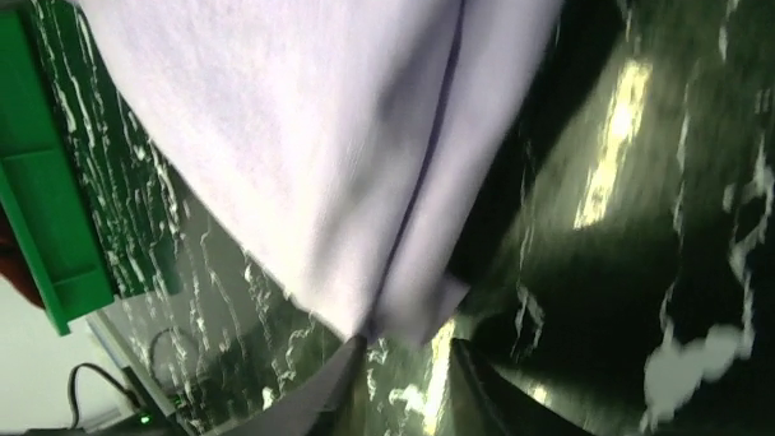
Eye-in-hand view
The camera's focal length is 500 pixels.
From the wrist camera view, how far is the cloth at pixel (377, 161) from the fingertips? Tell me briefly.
The distance separating the cloth at pixel (377, 161) from the fingertips is 5.8 centimeters.
